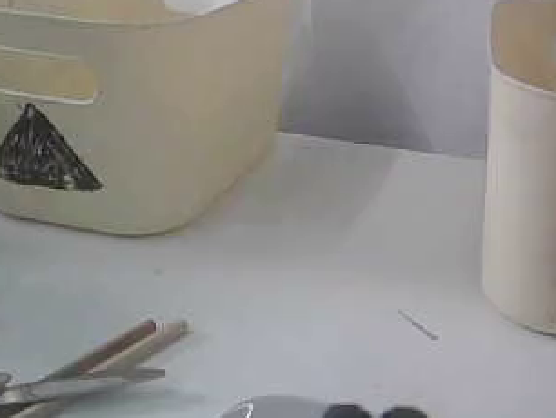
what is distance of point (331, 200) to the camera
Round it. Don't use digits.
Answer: sixty-eight centimetres
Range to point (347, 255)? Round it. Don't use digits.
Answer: sixty centimetres
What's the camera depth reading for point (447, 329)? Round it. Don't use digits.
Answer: fifty-two centimetres
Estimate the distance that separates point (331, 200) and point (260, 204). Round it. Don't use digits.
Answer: five centimetres
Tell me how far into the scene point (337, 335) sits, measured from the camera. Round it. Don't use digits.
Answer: fifty-one centimetres
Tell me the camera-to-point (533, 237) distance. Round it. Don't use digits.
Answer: forty-eight centimetres
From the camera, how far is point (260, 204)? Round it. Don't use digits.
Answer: sixty-seven centimetres
